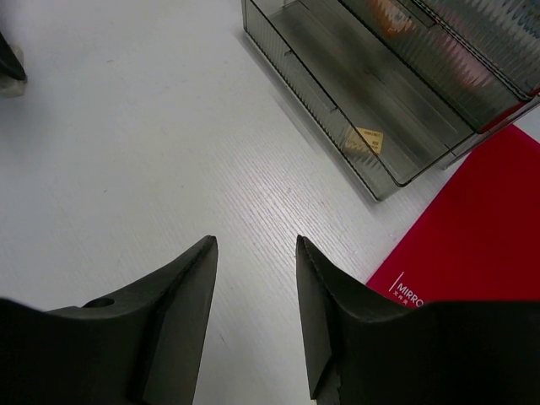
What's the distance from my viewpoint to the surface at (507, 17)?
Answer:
~204 millimetres.
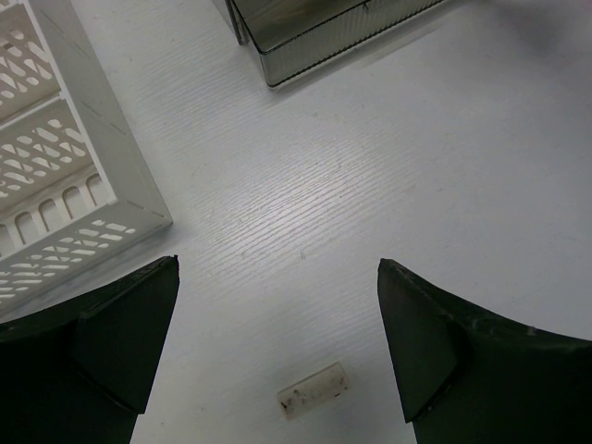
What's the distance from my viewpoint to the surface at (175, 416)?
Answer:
~283 millimetres.
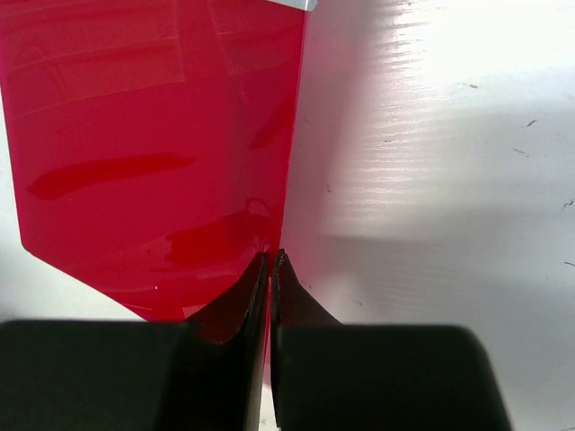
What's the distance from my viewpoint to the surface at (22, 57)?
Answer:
~211 millimetres.
